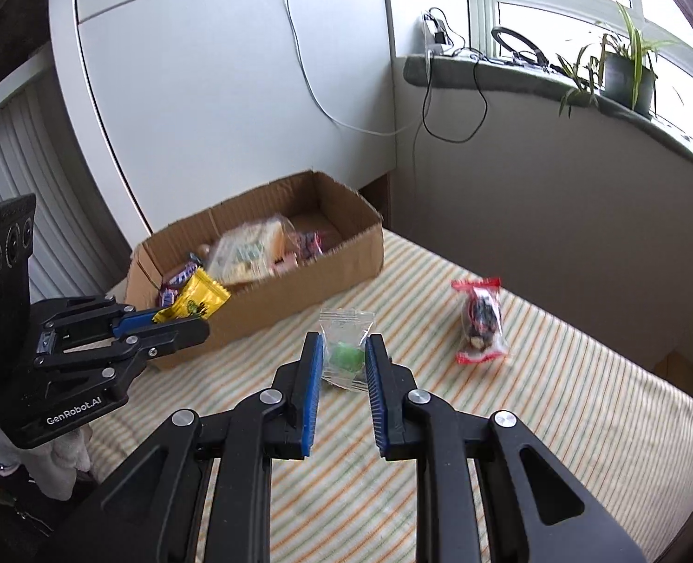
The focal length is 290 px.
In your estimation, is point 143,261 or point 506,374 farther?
point 143,261

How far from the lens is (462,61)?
1.417 ft

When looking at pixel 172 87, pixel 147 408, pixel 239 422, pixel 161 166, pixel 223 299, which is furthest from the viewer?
pixel 161 166

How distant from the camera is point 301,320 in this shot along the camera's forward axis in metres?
0.27

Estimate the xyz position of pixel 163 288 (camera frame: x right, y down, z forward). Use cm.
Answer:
(-19.5, 1.0, 26.1)

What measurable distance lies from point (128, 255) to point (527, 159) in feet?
2.73

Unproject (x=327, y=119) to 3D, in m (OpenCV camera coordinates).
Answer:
(-0.038, -0.325, 0.511)

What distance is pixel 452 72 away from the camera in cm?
46.4

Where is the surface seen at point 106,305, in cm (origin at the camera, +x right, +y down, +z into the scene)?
(-16.3, 1.8, 14.4)

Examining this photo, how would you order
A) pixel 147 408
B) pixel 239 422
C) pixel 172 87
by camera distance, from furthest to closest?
pixel 172 87, pixel 147 408, pixel 239 422

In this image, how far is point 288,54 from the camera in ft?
1.22

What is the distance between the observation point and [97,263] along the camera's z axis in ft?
1.31

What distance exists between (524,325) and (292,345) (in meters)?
0.22

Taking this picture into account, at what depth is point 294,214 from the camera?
1.257ft

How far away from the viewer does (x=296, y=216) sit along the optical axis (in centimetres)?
38.4

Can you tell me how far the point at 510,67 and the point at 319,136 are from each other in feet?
1.43

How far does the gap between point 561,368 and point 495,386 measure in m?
0.07

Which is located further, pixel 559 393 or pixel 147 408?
pixel 147 408

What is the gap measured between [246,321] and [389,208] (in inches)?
27.87

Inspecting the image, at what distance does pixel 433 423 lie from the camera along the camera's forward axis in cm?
6.9

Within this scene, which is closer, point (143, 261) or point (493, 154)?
point (143, 261)

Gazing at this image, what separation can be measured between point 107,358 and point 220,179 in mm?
388

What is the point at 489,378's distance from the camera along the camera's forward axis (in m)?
0.21
